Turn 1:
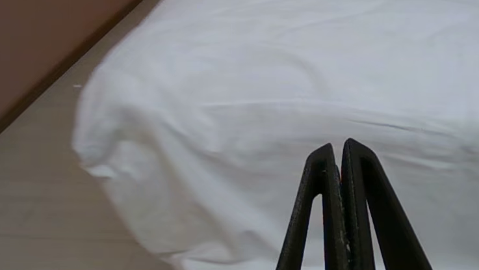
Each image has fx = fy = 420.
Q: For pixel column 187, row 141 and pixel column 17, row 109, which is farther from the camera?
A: pixel column 17, row 109
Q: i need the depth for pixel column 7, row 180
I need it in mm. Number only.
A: 1206
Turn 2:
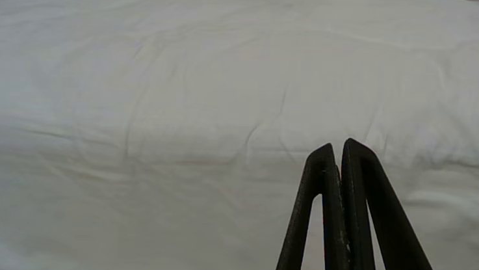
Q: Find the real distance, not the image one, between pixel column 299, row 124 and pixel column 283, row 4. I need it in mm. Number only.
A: 261
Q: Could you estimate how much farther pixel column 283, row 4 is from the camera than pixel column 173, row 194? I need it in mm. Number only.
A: 161
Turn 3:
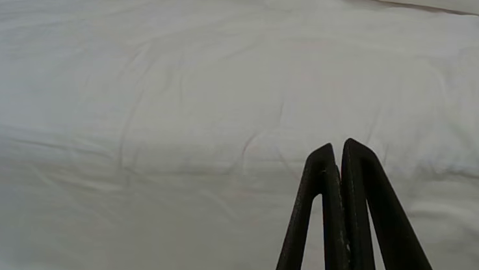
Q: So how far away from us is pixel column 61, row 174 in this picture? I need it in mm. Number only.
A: 412
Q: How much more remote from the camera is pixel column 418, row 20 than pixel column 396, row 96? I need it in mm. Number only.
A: 139
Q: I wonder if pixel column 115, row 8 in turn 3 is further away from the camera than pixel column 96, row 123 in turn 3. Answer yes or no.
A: Yes
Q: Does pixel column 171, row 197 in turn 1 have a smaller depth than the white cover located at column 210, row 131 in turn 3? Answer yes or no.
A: No
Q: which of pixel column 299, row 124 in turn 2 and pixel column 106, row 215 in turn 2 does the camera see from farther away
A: pixel column 106, row 215 in turn 2
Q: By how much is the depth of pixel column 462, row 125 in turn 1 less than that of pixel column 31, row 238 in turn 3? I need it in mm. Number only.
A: 81
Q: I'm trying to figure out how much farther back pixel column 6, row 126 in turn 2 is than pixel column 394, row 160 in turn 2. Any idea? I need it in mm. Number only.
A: 63
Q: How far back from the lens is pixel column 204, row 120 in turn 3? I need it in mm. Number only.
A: 381
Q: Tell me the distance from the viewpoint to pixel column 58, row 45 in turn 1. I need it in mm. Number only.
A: 1717
